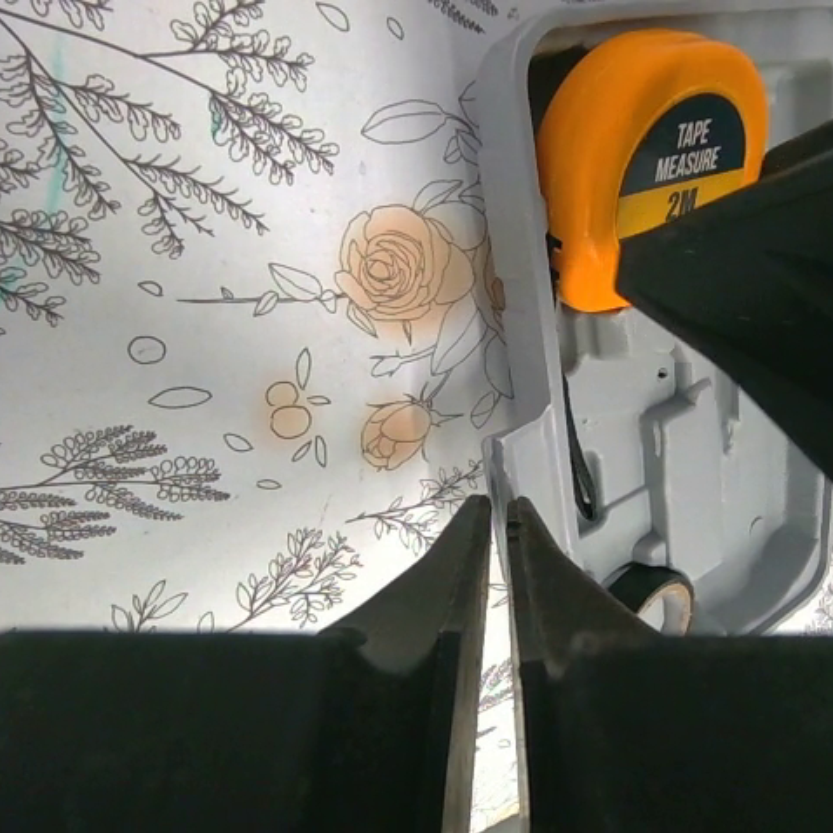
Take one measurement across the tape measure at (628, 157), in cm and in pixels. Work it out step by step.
Real size ≈ 5.5 cm
Edges: (551, 233), (739, 51)
Apparent size = √((739 − 551)² + (233 − 51)²) = 262 px
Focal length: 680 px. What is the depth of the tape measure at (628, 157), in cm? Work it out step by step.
Distance = focal length × real size ÷ apparent size = 680 × 5.5 ÷ 262 = 14.3 cm
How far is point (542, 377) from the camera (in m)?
0.157
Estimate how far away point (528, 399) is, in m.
0.167
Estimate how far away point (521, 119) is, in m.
0.135
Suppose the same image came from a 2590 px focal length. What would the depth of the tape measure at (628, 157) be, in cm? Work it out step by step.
Distance = focal length × real size ÷ apparent size = 2590 × 5.5 ÷ 262 = 54.4 cm
